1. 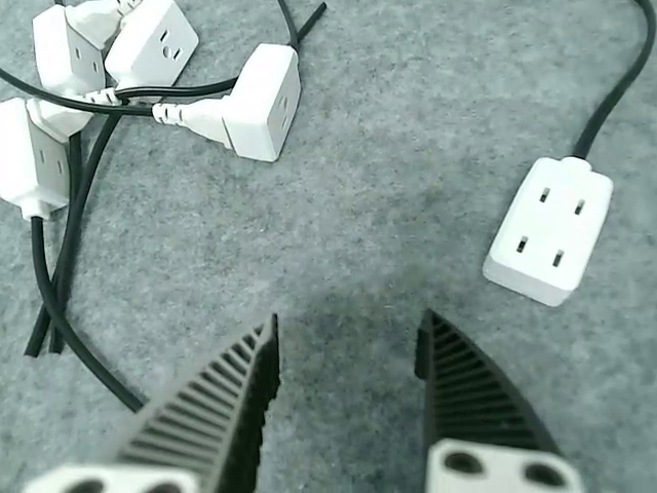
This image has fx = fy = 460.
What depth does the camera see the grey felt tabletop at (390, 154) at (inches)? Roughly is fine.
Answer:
It's roughly 8 inches from the lens.
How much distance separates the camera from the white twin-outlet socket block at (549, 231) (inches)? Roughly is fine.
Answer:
The depth is 6 inches.
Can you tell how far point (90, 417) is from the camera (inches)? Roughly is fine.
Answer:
Somewhere near 7 inches.
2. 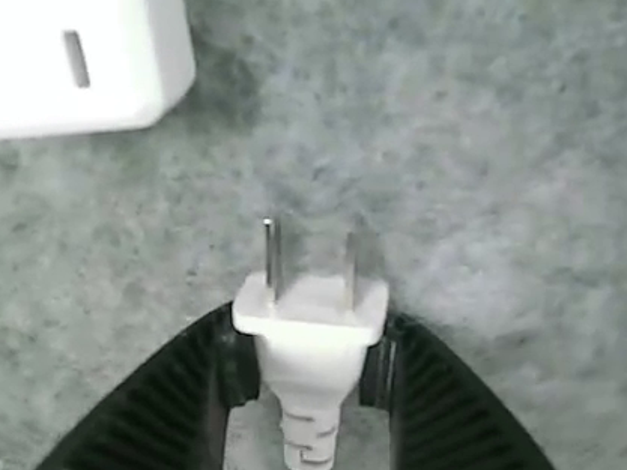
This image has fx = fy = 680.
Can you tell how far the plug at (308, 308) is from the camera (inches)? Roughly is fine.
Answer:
The depth is 4 inches.
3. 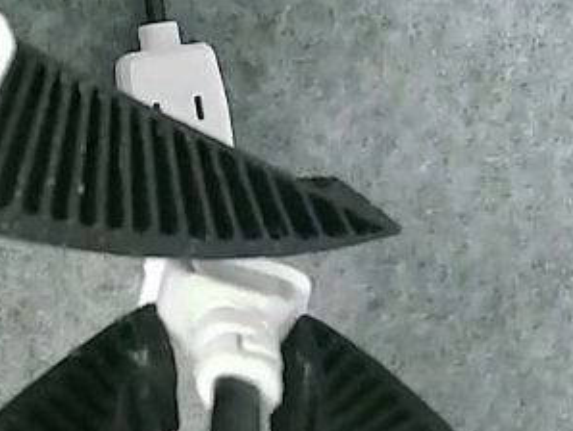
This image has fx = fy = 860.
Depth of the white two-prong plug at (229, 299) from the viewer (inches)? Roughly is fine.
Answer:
I'd say 5 inches.
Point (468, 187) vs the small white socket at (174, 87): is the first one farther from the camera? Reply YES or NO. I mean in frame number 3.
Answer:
YES.
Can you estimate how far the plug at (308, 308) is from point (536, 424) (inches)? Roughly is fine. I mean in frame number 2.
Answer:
It's about 2 inches.
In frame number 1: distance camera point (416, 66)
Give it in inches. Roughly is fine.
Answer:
About 9 inches.
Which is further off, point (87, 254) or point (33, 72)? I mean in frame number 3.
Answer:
Point (87, 254) is farther.
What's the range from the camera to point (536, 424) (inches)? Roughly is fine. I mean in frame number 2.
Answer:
It's 5 inches away.
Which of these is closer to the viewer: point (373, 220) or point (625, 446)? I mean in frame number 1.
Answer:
Point (625, 446), it seems.
